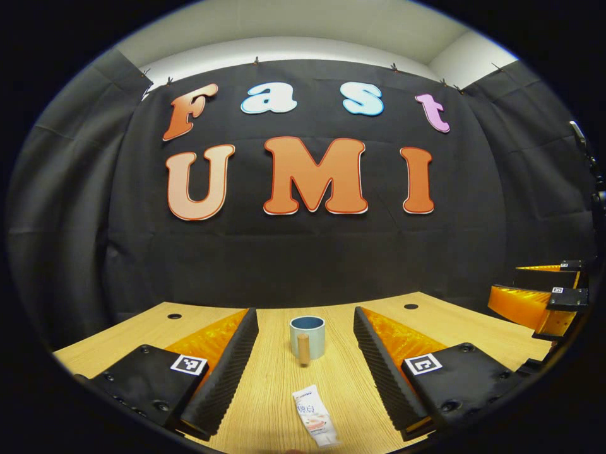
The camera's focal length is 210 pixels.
Operator: Point <394, 238> is how far from the camera (cm)? Round it.
Robot: About 73cm.
Operator: How far is point <179, 287> from me, looking through this camera (cm)? Round it.
Robot: The camera is 70cm from point <179, 287>.
Operator: Compute the depth of point <172, 131> in camera coordinates. I need it in cm. Round it.
Robot: I'd say 73cm.
Operator: depth of point <418, 195>
I need it in cm. Round it.
Robot: It's 70cm away.
Operator: Can you tell how far point <356, 284> is from the camera (cm)? Round it.
Robot: That's 72cm.
Operator: Are the camera and point <355, 278> separated by more than 100cm?
Robot: No.
Operator: How far apart are point <179, 287> and point <356, 284> in real space, point to point (cm)? Round it.
Robot: Around 72cm, point to point.
